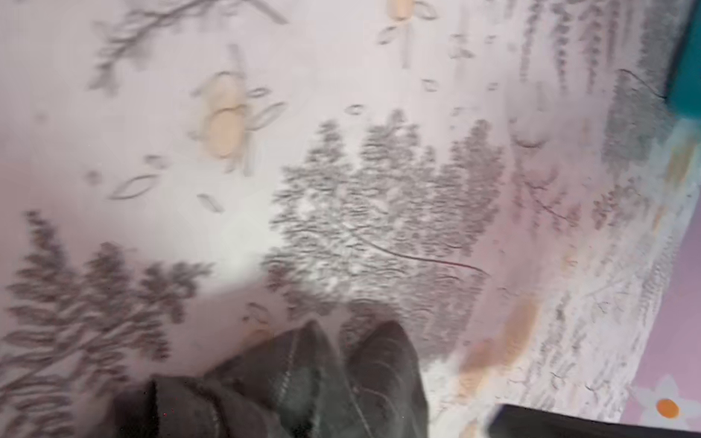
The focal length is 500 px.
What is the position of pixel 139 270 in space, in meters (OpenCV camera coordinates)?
(-0.041, 0.010, 0.091)

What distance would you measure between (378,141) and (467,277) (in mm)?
88

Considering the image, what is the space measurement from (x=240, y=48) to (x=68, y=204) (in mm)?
43

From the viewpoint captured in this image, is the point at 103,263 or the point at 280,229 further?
the point at 280,229

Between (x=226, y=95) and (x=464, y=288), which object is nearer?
(x=226, y=95)

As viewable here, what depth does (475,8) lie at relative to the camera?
0.158 meters

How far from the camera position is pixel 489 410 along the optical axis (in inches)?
10.69

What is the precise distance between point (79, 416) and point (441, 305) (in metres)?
0.136

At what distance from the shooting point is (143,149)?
0.085m

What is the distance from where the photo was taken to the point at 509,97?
0.191 metres

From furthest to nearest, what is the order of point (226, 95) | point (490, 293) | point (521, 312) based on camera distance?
point (521, 312)
point (490, 293)
point (226, 95)

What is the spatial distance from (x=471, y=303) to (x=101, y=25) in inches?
7.06

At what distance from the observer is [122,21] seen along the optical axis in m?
0.076

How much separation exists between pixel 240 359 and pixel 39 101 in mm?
74

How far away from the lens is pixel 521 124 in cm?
20.5

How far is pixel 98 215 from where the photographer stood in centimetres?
8.1

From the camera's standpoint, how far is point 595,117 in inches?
10.49

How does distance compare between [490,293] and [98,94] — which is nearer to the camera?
[98,94]

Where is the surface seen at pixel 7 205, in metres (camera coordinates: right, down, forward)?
(-0.054, -0.002, 0.069)

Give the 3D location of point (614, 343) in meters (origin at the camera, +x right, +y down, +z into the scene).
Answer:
(0.204, 0.093, 0.457)

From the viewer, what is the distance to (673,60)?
34.4 cm

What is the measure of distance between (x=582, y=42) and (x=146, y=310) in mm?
207

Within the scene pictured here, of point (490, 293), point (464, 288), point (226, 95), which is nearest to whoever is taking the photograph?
point (226, 95)
